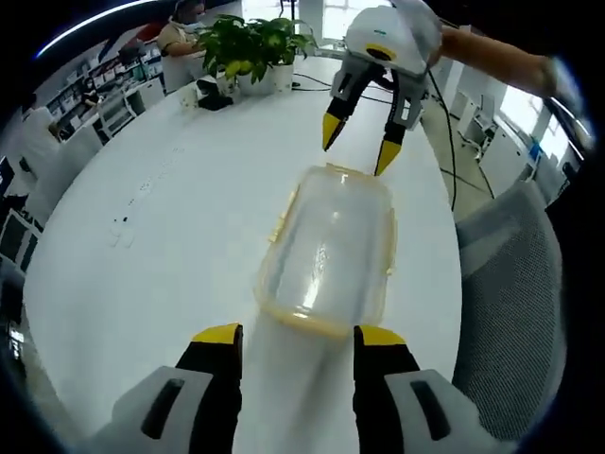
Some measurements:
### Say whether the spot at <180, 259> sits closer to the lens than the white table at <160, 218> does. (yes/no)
yes

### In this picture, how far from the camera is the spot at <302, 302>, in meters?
0.212 meters

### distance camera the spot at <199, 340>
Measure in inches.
3.1 inches

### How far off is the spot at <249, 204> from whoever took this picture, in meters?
0.284 meters

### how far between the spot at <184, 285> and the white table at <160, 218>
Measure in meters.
0.134 meters

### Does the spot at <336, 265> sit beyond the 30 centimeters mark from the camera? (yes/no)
no

